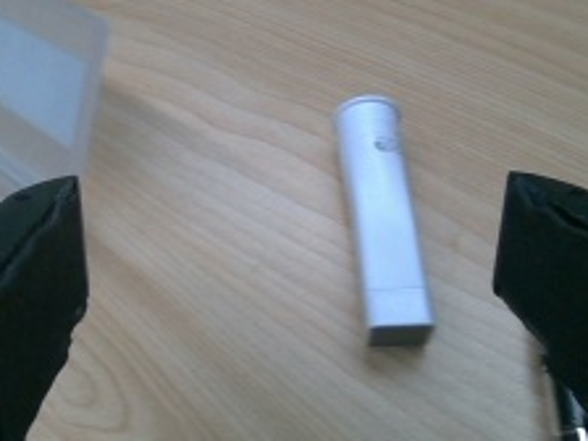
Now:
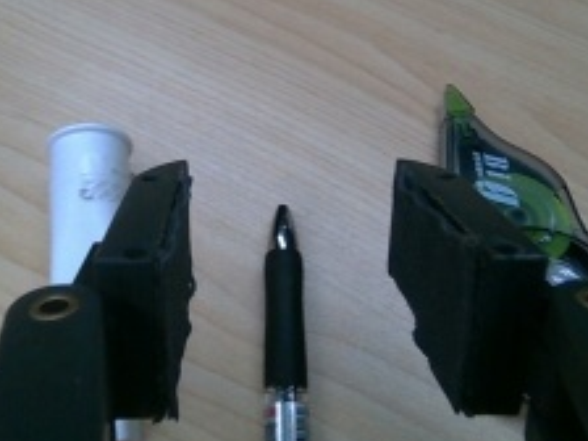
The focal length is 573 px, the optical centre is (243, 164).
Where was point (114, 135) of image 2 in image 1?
[392, 107]
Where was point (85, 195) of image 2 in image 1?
[379, 146]
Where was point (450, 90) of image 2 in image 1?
out of view
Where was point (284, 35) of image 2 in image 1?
[511, 49]
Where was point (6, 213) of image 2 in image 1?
[290, 169]
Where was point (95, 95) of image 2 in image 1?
[352, 88]
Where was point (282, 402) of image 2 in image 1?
hidden
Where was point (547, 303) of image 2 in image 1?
on the gripper
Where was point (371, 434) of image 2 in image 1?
out of view
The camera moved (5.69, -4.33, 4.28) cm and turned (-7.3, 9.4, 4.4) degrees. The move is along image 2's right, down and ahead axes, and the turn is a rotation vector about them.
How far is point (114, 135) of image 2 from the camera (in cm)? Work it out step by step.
In image 1: (392, 107)
Lens distortion: small
With the camera's turn undone = (392, 107) rotated by (7.3, -9.4, -4.4) degrees = (289, 27)
Disparity in x = 289 - 114 = 175 px
Pixels from centre = 289 - 243 = 46 px
Depth = (focal length * move right - pixels from centre * move ahead) / disparity = (573 * 5.69 - 46 * 4.28) / 175 = (3260.37 - 196.88) / 175 = 3063.49 / 175 = 17.5 cm
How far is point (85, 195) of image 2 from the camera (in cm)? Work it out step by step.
In image 1: (379, 146)
Lens distortion: small
With the camera's turn undone = (379, 146) rotated by (7.3, -9.4, -4.4) degrees = (279, 67)
Disparity in x = 279 - 85 = 194 px
Pixels from centre = 279 - 243 = 36 px
Depth = (focal length * move right - pixels from centre * move ahead) / disparity = (573 * 5.69 - 36 * 4.28) / 194 = (3260.37 - 154.08) / 194 = 3106.29 / 194 = 16.0 cm
